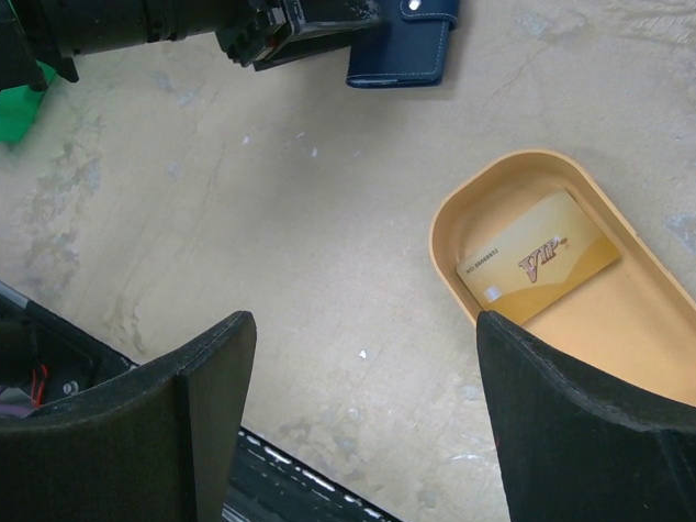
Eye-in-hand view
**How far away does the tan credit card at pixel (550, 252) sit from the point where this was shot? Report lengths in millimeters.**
299 millimeters

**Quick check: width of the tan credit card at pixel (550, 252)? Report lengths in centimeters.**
5.5 centimeters

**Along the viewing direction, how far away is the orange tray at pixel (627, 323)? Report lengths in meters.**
0.285 meters

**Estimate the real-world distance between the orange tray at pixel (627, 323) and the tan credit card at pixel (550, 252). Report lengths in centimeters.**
6.2 centimeters

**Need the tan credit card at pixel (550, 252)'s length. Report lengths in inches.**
3.3 inches

